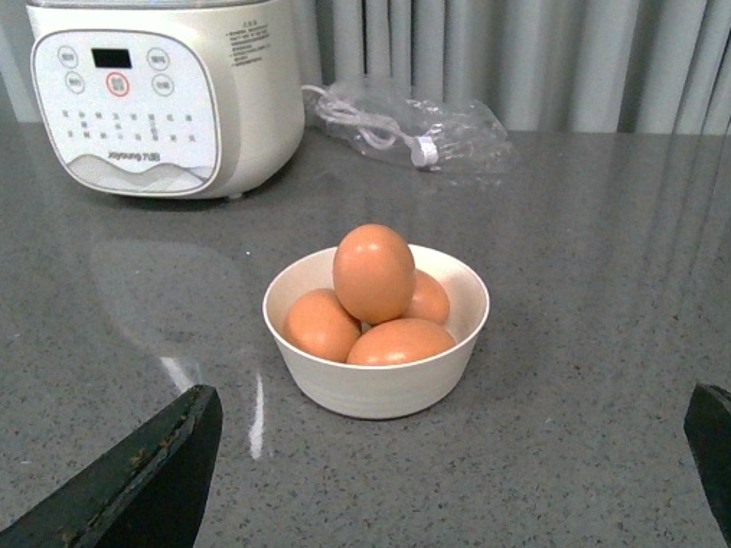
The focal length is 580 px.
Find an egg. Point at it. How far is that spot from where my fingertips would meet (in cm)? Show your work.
Where the fingertips would meet: pixel (441, 401), depth ≈ 10.0 cm
Egg: pixel (374, 261), depth ≈ 28.1 cm
Ahead = object depth - fingertip depth = 28.1 - 10.0 = 18.1 cm
Right of the fingertips ≈ -1.9 cm
Down from the fingertips ≈ -2.8 cm
Straight-line distance = √(ahead² + right² + down²) = √(18.1² + (-1.9)² + (-2.8)²) = 18.4 cm
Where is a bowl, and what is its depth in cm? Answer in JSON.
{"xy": [345, 388], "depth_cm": 27.1}
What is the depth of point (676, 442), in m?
0.277
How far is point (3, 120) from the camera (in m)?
0.773
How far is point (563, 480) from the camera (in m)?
0.258
